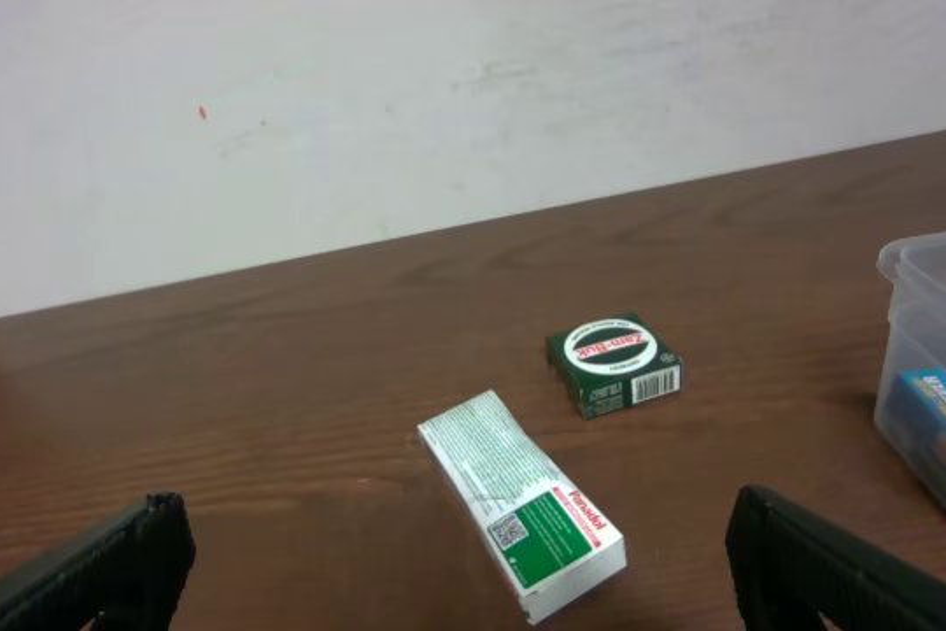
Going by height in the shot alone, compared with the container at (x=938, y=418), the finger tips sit lower.
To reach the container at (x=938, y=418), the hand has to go right.
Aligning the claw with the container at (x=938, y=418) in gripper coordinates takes 21.6 cm to the right and 7.6 cm down.
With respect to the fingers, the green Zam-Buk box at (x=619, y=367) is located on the right.
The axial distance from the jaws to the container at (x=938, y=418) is 13.1 cm.
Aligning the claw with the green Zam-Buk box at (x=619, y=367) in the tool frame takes 10.3 cm to the right and 10.2 cm down.
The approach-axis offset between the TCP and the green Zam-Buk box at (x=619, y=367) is 21.7 cm.
